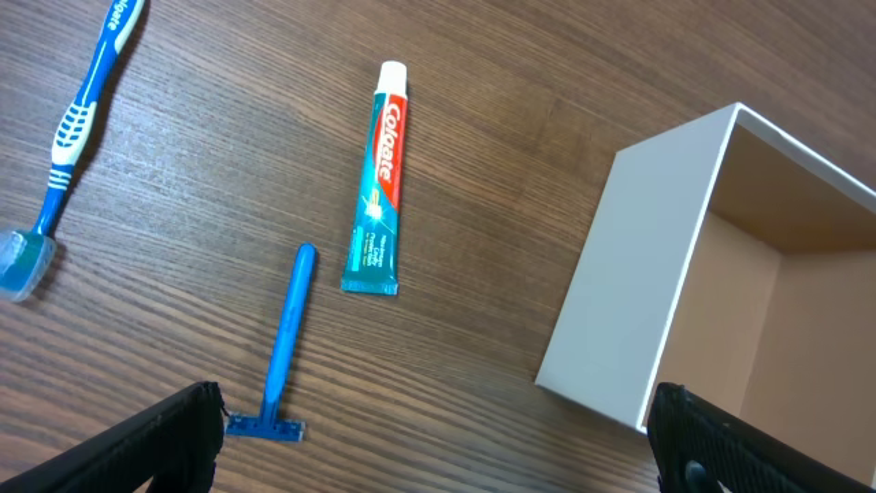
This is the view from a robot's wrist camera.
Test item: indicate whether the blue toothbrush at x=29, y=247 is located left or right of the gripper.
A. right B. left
B.

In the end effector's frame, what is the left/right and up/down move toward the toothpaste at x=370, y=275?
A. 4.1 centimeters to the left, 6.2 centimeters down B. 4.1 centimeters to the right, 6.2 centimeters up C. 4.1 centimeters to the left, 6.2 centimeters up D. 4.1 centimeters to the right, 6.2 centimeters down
A.

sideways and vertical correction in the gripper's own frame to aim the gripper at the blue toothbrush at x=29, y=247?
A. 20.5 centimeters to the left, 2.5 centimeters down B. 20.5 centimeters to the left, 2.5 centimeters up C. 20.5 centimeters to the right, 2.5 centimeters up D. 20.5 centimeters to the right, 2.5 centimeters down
A.

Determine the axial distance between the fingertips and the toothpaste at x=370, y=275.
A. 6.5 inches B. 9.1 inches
A.

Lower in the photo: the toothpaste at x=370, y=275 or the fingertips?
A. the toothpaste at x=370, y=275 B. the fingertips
B.

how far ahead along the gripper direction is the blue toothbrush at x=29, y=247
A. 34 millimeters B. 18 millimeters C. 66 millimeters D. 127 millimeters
D.

